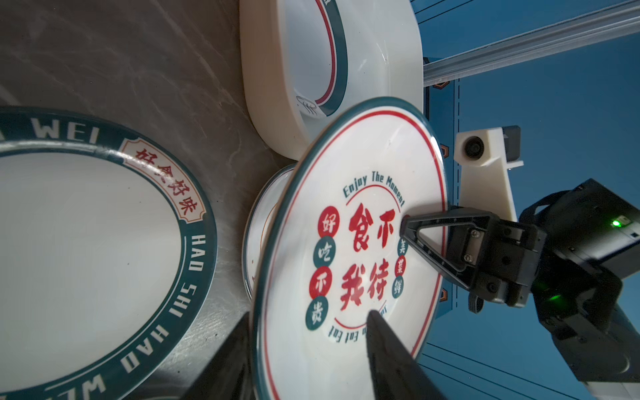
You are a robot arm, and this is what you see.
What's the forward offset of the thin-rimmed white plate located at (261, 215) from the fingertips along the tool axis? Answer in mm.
Roughly 158 mm.
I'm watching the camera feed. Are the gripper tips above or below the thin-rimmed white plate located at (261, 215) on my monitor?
The gripper tips appear below the thin-rimmed white plate located at (261, 215) in the image.
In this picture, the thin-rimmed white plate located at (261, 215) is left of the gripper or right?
The thin-rimmed white plate located at (261, 215)? left.
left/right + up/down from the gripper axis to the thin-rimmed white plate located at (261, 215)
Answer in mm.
Move the gripper 55 mm to the left and 45 mm down.
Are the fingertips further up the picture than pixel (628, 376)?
Yes.
